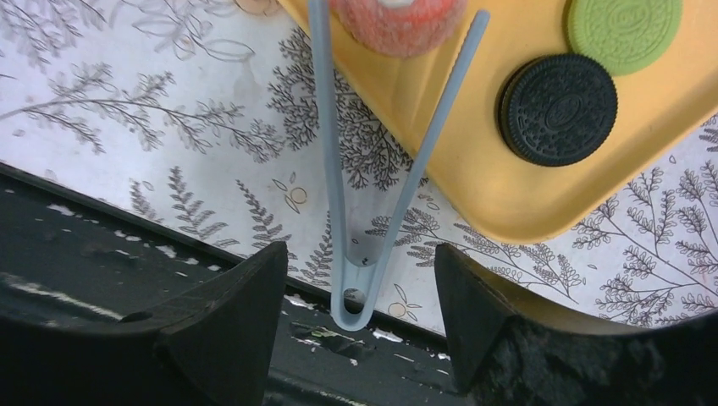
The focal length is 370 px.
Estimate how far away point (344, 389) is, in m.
0.188
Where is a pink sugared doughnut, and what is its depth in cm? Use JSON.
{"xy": [400, 27], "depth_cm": 12.6}
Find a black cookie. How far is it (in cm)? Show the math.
Location: (560, 97)
Edge pixels: (499, 113), (616, 107)
Span in the image = sqrt((616 - 499)**2 + (113 - 107)**2) = 117 px
True span ~ 4.7 cm
Depth = focal length * true span / span in the image = 370 * 4.7 / 117 = 14.9 cm
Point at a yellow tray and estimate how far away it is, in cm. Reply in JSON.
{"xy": [519, 200], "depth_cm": 16.6}
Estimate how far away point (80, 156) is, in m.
0.161
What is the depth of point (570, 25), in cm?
14.6
